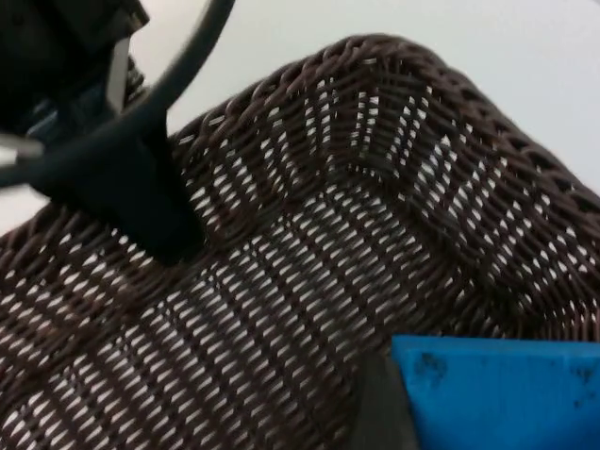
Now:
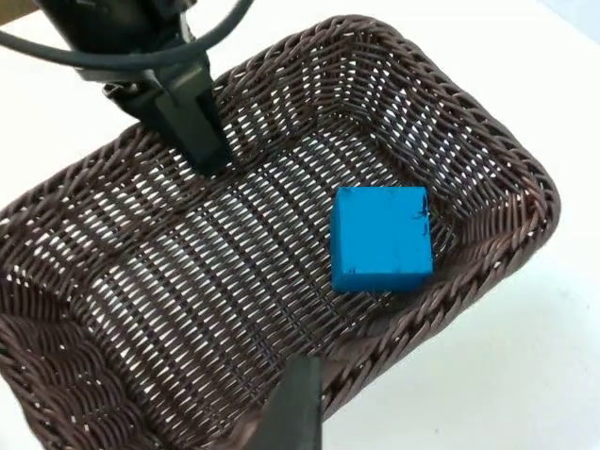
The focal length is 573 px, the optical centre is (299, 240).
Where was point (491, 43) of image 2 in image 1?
[533, 49]
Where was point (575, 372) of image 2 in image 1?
out of view
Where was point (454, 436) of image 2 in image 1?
out of view
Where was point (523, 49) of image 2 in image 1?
[571, 56]
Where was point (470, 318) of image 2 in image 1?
hidden
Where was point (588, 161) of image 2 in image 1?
out of view
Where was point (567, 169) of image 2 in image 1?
out of view
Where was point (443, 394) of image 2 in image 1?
out of view
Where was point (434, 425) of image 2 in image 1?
out of view
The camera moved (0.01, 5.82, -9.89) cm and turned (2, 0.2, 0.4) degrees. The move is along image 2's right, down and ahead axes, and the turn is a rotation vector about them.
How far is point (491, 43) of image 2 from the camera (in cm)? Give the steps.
In image 1: (533, 49)
Lens distortion: small
With the camera's turn undone = (533, 49) rotated by (-2, -0.2, -0.4) degrees = (527, 70)
Parallax in x = 527 - 491 = 36 px
Pixels from centre = 527 - 299 = 228 px
Depth = (focal length * move right - pixels from centre * move ahead) / parallax = (573 * 0.01 - 228 * (-9.89)) / 36 = (5.73 - (-2254.92)) / 36 = 2260.65 / 36 = 62.8 cm
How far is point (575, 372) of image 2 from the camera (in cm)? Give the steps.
In image 1: out of view, so can't triangulate
Depth by eye ~ 44.8 cm
